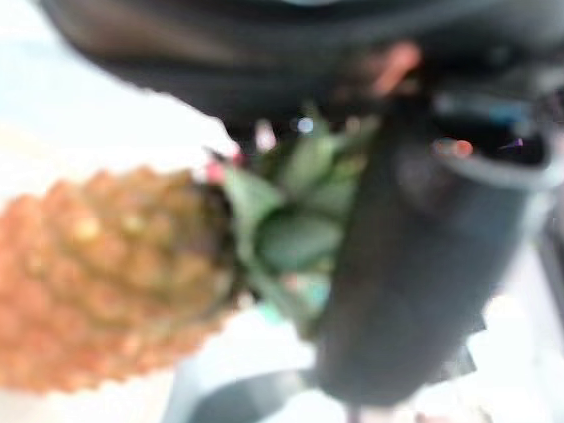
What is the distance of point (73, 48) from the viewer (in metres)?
0.05

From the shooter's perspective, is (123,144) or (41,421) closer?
(41,421)

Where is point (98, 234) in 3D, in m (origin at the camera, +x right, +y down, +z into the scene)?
(-0.050, 0.006, 0.089)

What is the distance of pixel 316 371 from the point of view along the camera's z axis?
75 millimetres

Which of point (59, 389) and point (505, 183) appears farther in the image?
point (59, 389)

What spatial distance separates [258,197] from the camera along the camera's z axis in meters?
0.10

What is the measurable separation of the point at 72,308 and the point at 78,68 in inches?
10.06

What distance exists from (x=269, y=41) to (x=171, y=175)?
66mm

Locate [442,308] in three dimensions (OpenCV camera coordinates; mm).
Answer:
(29, 18, 52)

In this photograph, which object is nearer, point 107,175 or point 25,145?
point 107,175

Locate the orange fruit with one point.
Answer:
[98, 271]

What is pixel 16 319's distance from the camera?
3.77 inches

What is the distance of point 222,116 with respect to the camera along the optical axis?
0.06 metres

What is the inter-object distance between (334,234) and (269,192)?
0.087ft

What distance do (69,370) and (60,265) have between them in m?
0.04

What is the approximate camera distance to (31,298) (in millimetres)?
94

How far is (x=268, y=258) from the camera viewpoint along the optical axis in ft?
0.32

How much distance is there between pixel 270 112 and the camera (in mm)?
61
